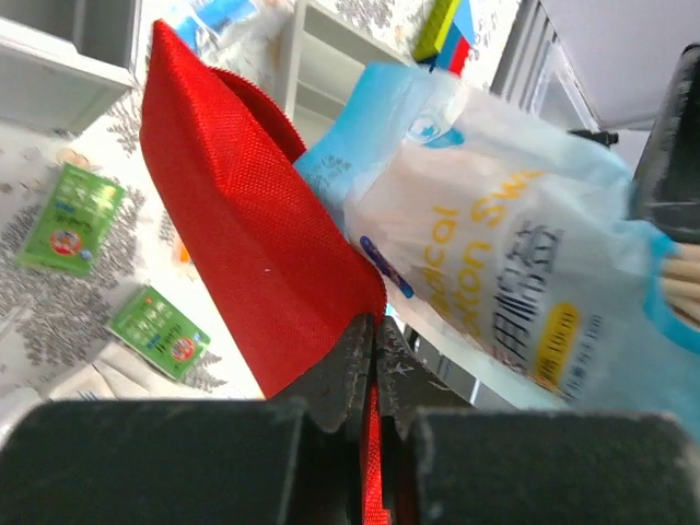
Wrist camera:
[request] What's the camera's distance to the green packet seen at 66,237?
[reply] Depth: 0.266 metres.
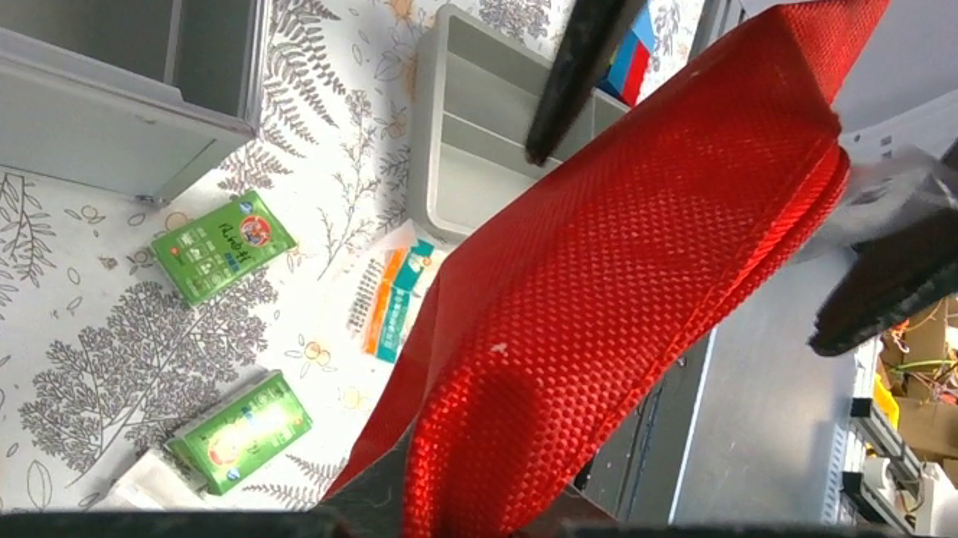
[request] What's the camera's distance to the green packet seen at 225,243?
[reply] Depth: 0.301 metres.
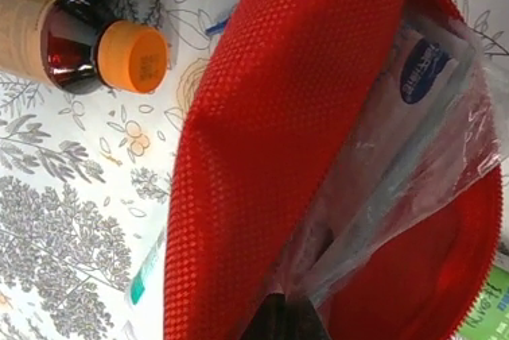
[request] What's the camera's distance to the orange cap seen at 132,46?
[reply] Depth: 0.241 metres.
